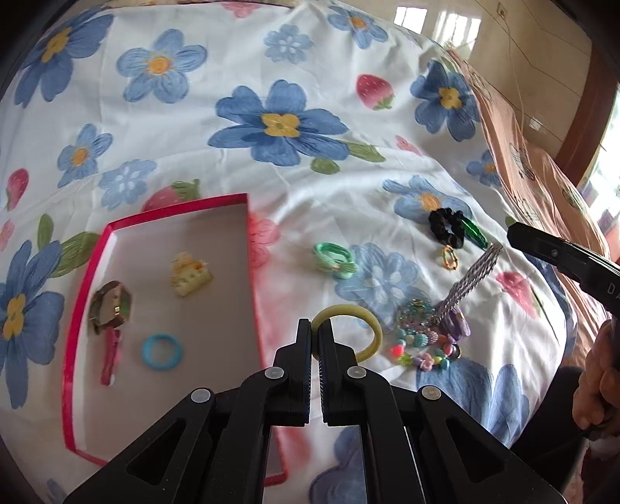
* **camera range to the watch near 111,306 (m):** 0.173
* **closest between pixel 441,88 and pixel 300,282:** pixel 300,282
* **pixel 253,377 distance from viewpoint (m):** 0.077
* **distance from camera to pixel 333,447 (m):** 0.140
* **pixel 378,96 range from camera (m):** 0.484
